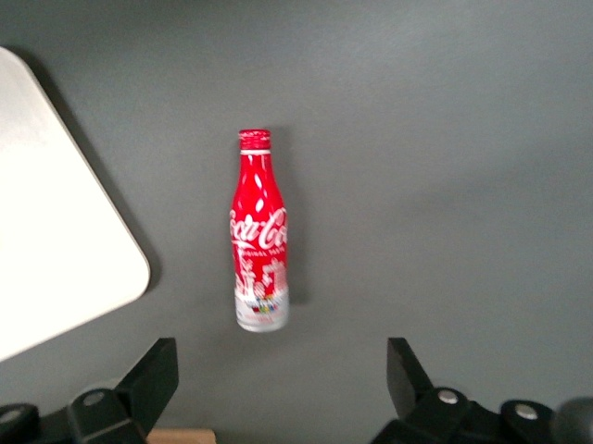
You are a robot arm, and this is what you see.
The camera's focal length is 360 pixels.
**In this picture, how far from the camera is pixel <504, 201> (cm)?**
36 cm

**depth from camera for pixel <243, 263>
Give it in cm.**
32 cm

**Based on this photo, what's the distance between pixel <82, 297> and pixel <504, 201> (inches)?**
18 in

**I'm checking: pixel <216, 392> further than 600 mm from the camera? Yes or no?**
no

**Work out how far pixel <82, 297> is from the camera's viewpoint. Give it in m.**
0.37 m

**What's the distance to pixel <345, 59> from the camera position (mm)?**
327 mm

